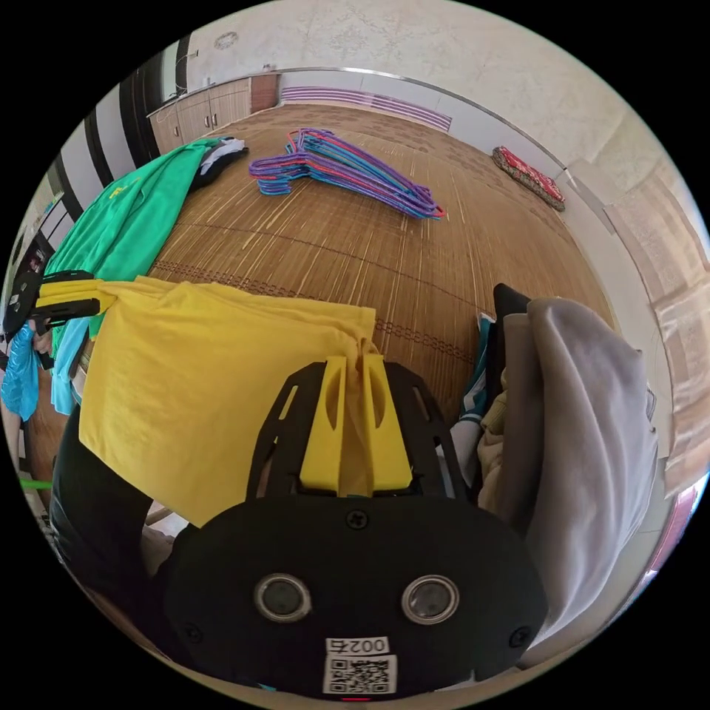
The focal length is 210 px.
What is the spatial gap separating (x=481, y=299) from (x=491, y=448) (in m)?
0.243

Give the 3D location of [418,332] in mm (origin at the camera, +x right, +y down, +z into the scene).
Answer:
(73, -32, 236)

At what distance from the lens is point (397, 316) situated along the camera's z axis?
0.779 ft

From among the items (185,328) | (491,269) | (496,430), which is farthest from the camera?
(491,269)

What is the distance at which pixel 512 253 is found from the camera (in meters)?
0.361

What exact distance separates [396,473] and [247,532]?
0.158ft

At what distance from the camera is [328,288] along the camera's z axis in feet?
0.761

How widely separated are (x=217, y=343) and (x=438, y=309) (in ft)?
0.842

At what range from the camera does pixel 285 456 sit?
0.211 feet

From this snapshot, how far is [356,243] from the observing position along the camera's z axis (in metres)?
0.266

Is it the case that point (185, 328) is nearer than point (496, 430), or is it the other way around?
point (496, 430)

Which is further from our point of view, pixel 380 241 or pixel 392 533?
pixel 380 241

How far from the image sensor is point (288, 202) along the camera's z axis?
0.907ft

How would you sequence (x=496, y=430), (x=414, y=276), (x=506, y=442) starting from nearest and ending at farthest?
(x=506, y=442)
(x=496, y=430)
(x=414, y=276)

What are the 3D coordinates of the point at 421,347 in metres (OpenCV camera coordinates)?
(0.076, -0.014, 0.231)

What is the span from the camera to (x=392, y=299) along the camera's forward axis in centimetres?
24.4

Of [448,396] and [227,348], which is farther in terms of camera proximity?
[448,396]

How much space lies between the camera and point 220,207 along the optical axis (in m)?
0.253

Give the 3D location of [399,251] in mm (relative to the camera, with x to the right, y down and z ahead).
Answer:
(63, -158, 277)

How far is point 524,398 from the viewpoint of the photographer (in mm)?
94

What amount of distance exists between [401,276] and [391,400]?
8.71 inches

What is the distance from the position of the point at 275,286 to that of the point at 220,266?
0.288 feet

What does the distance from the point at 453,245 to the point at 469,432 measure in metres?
0.316
